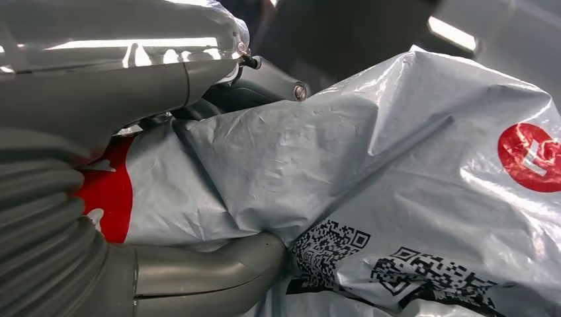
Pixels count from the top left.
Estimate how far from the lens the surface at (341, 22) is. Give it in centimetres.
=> 28.6 centimetres.
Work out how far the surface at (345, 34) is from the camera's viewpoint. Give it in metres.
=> 0.286 metres.
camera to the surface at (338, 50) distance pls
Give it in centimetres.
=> 28.8 centimetres.
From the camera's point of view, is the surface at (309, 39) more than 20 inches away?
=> Nope.
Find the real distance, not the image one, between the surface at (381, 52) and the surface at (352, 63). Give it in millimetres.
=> 29 millimetres.
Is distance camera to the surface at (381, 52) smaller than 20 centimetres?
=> Nope.
